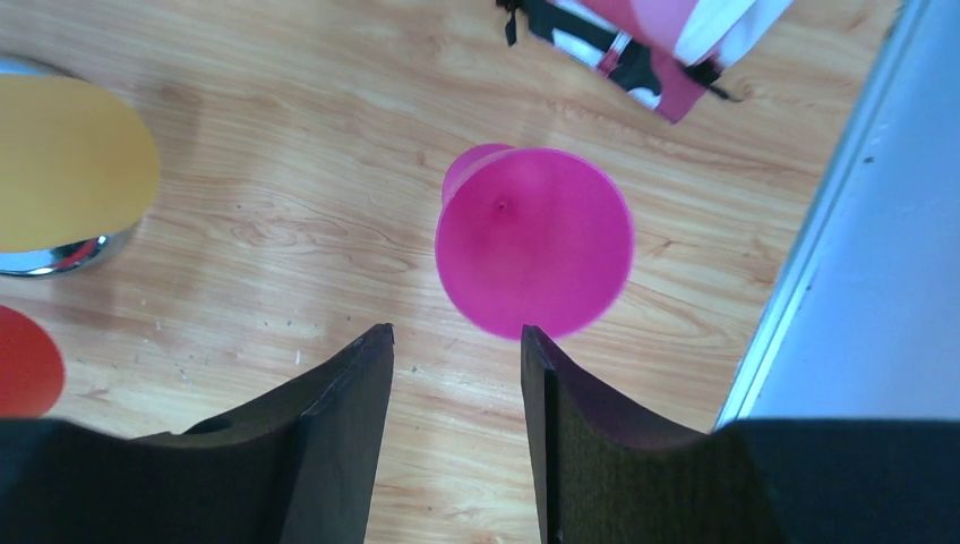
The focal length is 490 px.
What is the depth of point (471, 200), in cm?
19.7
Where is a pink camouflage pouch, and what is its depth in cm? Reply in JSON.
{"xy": [661, 45], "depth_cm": 27.9}
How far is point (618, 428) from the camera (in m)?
0.070
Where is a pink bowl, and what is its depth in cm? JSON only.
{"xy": [534, 229], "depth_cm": 20.5}
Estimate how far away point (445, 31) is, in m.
0.327
